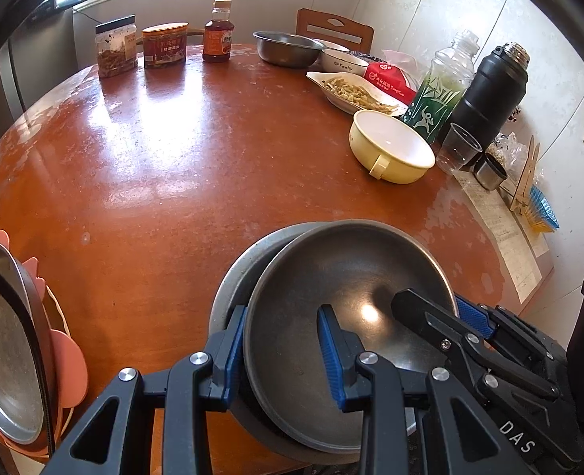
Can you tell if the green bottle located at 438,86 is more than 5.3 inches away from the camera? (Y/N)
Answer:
Y
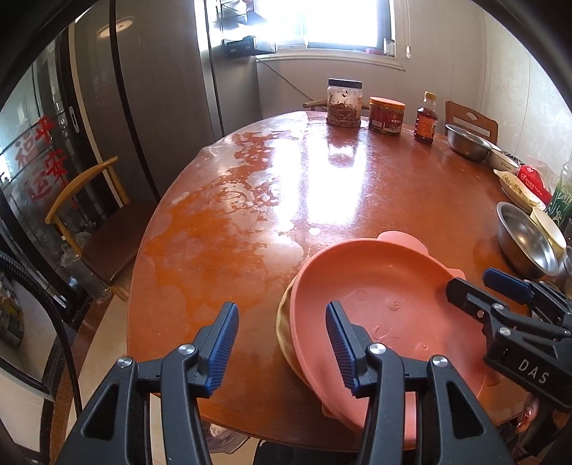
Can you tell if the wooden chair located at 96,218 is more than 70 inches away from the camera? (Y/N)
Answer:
N
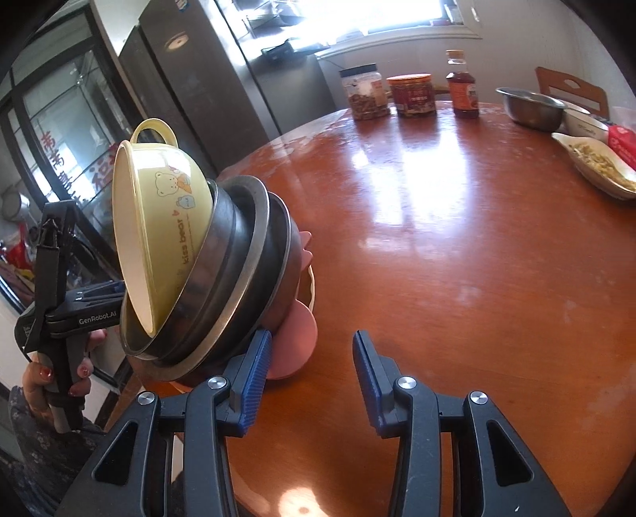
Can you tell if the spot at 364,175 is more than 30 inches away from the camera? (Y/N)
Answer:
N
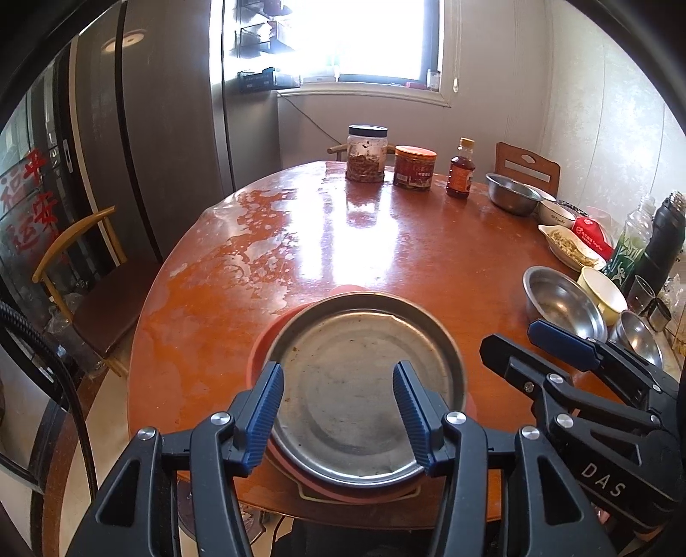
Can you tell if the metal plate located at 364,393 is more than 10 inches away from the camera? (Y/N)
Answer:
N
